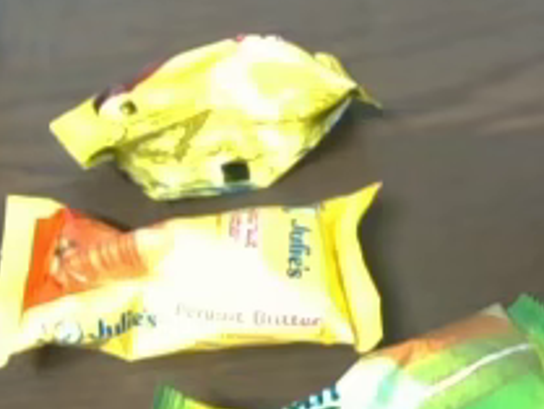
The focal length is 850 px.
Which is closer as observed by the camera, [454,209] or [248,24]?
[454,209]

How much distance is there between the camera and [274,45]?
30.2 cm

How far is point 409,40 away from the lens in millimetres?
348

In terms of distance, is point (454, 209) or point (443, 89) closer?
point (454, 209)

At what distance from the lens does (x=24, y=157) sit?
328 mm

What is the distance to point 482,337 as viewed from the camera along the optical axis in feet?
0.73

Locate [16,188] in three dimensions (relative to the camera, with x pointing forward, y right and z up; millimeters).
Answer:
(316, -97, 6)

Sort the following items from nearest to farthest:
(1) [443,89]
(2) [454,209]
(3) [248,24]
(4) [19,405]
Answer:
(4) [19,405] → (2) [454,209] → (1) [443,89] → (3) [248,24]

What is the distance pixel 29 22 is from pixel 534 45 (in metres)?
0.22

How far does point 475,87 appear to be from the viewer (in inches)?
12.76

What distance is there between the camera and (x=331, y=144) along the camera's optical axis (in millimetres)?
312

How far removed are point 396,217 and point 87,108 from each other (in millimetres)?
116

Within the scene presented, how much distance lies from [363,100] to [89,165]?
0.339ft

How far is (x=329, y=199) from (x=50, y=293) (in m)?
0.10

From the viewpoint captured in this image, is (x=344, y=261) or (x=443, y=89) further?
(x=443, y=89)

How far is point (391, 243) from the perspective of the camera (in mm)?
276

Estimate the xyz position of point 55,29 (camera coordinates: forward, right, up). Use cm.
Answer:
(38.6, -9.8, 7.8)

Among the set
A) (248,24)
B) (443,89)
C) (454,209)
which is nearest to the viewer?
(454,209)

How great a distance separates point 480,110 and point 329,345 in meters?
0.11

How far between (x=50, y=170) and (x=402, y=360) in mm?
170

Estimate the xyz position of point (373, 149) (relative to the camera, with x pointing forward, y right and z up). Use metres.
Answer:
(0.307, 0.035, 0.019)

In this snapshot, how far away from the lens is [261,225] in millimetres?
262

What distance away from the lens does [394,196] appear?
0.29 meters
